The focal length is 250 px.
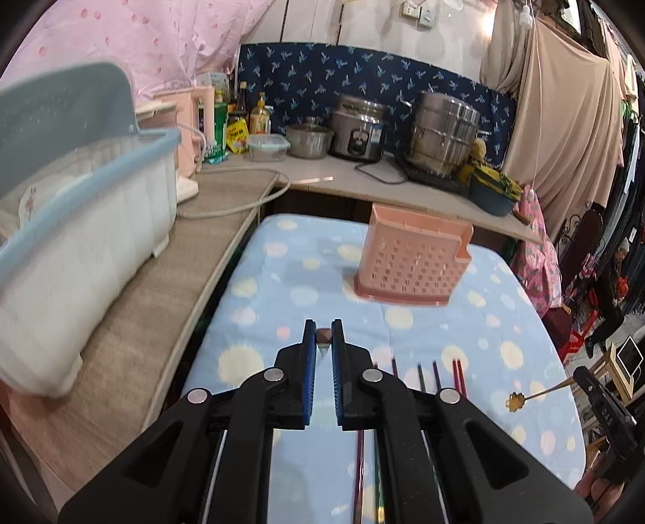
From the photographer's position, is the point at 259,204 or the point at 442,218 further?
the point at 259,204

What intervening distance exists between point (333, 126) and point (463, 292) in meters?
0.787

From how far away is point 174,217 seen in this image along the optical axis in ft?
1.099

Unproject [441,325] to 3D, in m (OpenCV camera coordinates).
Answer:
(0.204, 0.109, 0.385)

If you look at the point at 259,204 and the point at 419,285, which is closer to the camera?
the point at 419,285

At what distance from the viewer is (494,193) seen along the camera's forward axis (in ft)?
2.456

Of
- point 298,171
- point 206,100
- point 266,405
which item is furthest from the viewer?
point 298,171

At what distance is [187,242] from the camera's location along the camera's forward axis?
1.217ft

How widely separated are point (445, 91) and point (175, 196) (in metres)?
1.255

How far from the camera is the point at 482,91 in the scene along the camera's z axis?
863 mm

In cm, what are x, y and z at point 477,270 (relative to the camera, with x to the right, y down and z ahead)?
(38.4, 2.0, 53.5)

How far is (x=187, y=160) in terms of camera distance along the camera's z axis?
21.80 inches

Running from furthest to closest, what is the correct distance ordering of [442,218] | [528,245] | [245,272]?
[528,245] → [245,272] → [442,218]

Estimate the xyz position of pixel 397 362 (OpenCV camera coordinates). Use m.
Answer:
(0.107, 0.144, 0.325)

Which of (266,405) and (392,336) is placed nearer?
(266,405)

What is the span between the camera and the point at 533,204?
0.897 metres

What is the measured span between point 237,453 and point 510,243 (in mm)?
1218

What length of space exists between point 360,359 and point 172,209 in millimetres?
352

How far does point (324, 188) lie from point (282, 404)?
2.207 feet

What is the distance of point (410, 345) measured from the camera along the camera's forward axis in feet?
1.148

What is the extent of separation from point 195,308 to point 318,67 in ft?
3.820

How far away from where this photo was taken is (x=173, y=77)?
0.520 metres

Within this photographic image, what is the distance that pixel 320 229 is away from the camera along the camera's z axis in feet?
1.899
